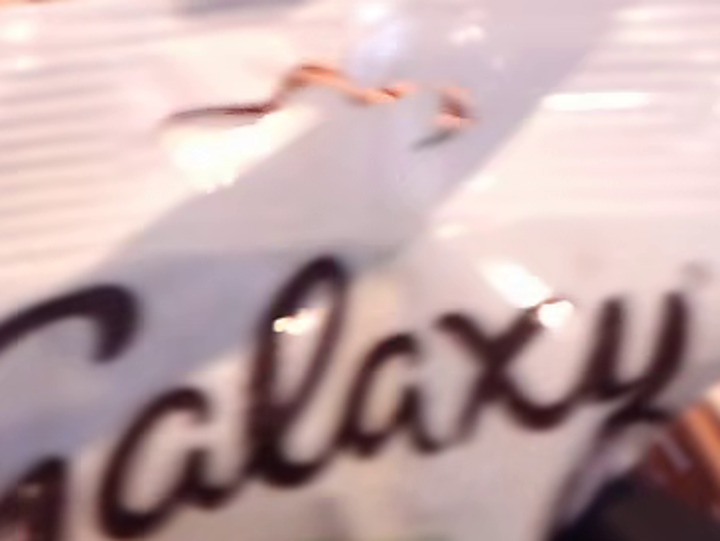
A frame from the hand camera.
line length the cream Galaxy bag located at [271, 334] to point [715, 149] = 4 centimeters
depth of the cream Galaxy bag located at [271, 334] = 7 centimeters
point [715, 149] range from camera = 8 centimeters
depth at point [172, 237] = 7 centimeters
